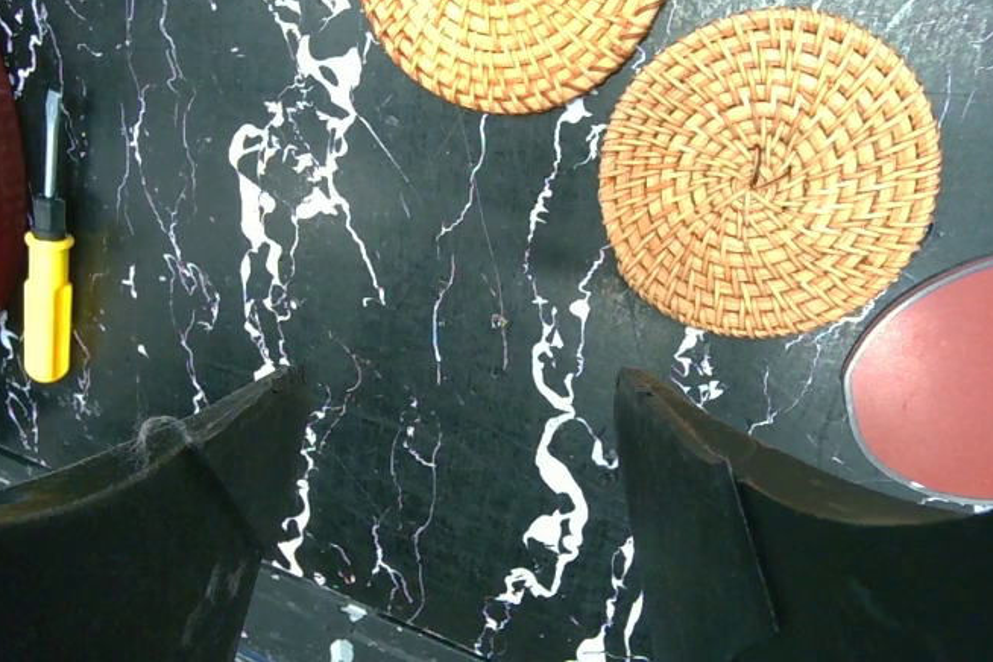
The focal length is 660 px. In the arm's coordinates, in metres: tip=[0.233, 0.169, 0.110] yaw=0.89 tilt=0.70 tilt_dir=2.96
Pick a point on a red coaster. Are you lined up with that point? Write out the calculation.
Red coaster: at (992, 362)
Going straight down, the gripper lands at: (565, 285)
Error right in the image: about 0.132 m
Error up in the image: about -0.013 m
Image right, in the arm's axes = (cos(yaw), sin(yaw)) = (cos(0.89), sin(0.89)) = (0.629, 0.777)
Image up, in the arm's axes = (-sin(yaw), cos(yaw)) = (-0.777, 0.629)
Move = error right * image right + error up * image up = 0.132 * (0.629, 0.777) + (-0.013) * (-0.777, 0.629) = (0.093, 0.094) m
New position = tip + move = (0.233, 0.169) + (0.093, 0.094) = (0.326, 0.263) m
Distance to move = sqrt(0.093^2 + 0.094^2) = 0.132 m
Lined up (within 0.02 m)? 0.132 >= 0.02, so no
